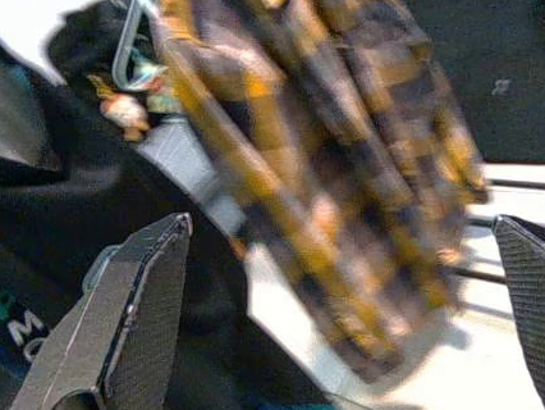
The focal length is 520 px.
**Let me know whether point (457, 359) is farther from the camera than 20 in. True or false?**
true

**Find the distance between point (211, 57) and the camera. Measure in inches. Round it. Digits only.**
21

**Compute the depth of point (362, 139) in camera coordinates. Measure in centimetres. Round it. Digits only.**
65

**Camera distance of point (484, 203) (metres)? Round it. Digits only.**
0.97

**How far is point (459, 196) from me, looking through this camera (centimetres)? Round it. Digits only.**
92

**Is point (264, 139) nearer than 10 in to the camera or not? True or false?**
false

